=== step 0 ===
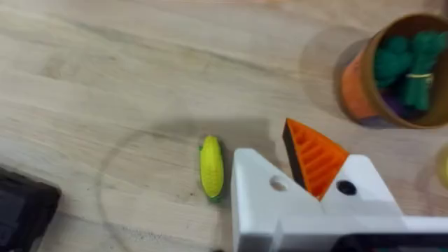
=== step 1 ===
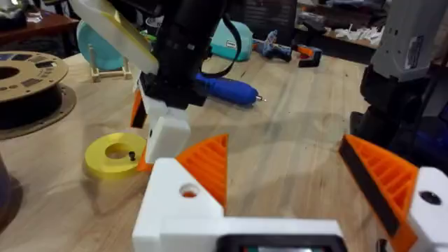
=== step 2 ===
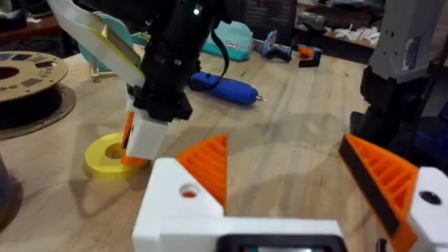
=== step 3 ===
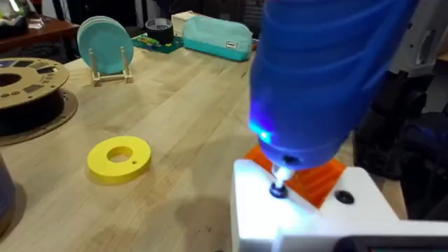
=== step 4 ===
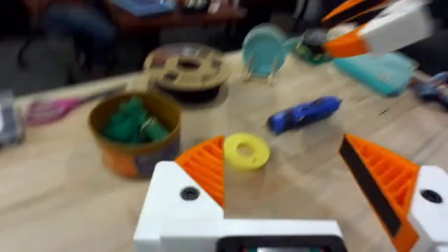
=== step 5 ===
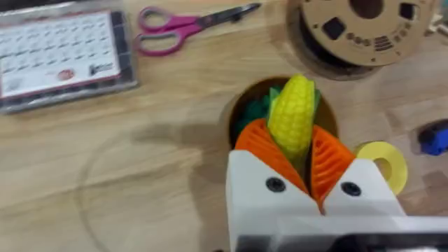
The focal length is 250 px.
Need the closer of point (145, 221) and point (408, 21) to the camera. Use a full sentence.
For point (145, 221) versus point (408, 21), closer to the camera is point (145, 221).

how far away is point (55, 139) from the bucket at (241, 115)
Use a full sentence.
The distance from the bucket at (241, 115) to point (55, 139) is 27.3 centimetres.

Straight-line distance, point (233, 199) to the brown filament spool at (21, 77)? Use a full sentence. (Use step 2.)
The 3D distance between point (233, 199) and the brown filament spool at (21, 77) comes to 39.5 centimetres.

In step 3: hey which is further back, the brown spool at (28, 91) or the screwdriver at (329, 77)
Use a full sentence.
Comparing the brown spool at (28, 91) with the screwdriver at (329, 77), the object at greater depth is the brown spool.

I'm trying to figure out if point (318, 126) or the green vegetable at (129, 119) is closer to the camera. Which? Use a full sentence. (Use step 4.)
Measured from the camera, the closer of point (318, 126) and the green vegetable at (129, 119) is the green vegetable at (129, 119).

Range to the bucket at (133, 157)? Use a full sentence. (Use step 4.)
The camera is separated from the bucket at (133, 157) by 37.0 centimetres.

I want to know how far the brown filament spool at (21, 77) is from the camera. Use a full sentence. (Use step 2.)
The brown filament spool at (21, 77) sits 41.8 centimetres from the camera.

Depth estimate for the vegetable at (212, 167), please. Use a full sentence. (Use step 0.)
The vegetable at (212, 167) has a depth from the camera of 34.6 centimetres.

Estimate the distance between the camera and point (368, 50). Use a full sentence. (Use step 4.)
The picture puts point (368, 50) at a depth of 30.3 centimetres.

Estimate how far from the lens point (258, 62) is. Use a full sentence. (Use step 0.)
Seen from the camera, point (258, 62) lies at a depth of 40.7 centimetres.

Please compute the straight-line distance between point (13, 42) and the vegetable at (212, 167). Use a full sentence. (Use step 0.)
Going straight from point (13, 42) to the vegetable at (212, 167) covers 35.8 centimetres.

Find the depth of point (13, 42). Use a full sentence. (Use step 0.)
In camera coordinates, point (13, 42) has a depth of 38.8 centimetres.

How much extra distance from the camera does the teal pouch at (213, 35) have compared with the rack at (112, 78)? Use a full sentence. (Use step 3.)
The front-to-back separation from the rack at (112, 78) back to the teal pouch at (213, 35) is 17.1 centimetres.

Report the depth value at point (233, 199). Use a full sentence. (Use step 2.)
The estimated depth of point (233, 199) from the camera is 35.1 centimetres.

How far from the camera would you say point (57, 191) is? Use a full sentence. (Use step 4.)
Judging by eye, point (57, 191) is 39.1 centimetres from the camera.

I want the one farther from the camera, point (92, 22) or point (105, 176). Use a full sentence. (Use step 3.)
When point (92, 22) and point (105, 176) are compared by camera distance, the farther is point (92, 22).

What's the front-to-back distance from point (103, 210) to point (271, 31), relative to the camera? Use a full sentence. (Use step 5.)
Seen from the camera, point (271, 31) lies further off than point (103, 210) by about 10.3 centimetres.

